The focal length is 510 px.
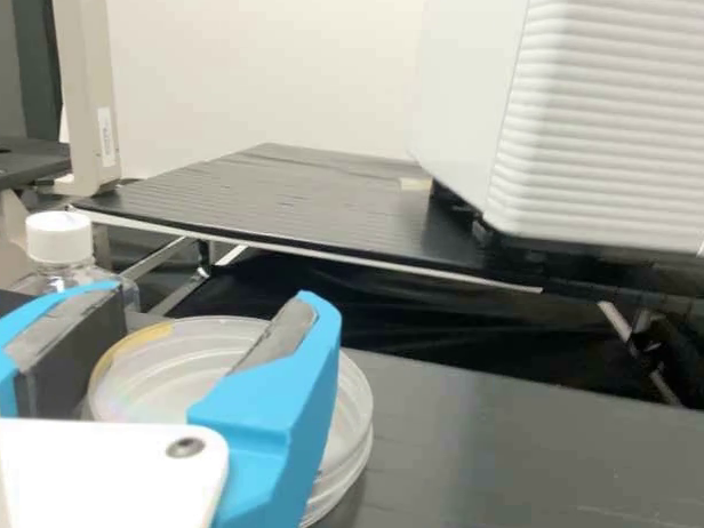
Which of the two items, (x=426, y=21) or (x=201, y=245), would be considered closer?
(x=426, y=21)

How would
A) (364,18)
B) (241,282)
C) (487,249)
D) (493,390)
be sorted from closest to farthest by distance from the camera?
1. (493,390)
2. (487,249)
3. (241,282)
4. (364,18)

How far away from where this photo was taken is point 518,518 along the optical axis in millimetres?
158

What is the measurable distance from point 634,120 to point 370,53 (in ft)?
2.975

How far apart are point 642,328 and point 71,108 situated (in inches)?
26.51

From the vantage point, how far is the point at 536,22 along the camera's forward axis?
11.07 inches

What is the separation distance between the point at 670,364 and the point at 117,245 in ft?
2.249

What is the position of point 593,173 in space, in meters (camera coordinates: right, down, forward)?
(0.139, -0.052, 0.299)

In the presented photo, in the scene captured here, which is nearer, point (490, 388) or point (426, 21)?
point (490, 388)

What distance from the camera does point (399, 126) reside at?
114.6 cm

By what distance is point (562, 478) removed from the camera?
0.578 ft

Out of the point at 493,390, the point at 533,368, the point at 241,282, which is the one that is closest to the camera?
the point at 493,390

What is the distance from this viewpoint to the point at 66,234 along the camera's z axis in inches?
14.84

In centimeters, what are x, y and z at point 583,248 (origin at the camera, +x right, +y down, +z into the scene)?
(14.6, -1.0, 32.8)

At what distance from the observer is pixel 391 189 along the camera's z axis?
64.7 cm

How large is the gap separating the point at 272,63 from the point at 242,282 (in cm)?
63.6

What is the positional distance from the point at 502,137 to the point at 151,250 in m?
0.514

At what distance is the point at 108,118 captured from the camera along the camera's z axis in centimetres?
48.9

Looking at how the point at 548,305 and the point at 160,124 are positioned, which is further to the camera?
the point at 160,124

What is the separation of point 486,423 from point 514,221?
149 millimetres

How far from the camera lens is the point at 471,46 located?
0.408 metres

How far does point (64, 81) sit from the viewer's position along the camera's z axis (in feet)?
1.471

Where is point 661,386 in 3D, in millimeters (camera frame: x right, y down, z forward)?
(337, 134, 566)
